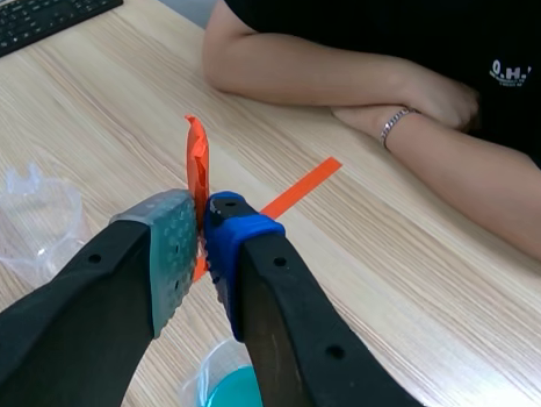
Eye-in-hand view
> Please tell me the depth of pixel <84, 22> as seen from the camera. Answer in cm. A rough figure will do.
approx. 74 cm
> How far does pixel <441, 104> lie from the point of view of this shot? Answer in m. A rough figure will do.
approx. 0.54 m
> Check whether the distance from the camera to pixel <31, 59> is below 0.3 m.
no
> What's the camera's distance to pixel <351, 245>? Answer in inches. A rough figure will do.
approx. 19 in
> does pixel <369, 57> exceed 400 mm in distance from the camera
yes
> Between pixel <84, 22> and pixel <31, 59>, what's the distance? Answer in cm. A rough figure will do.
approx. 11 cm
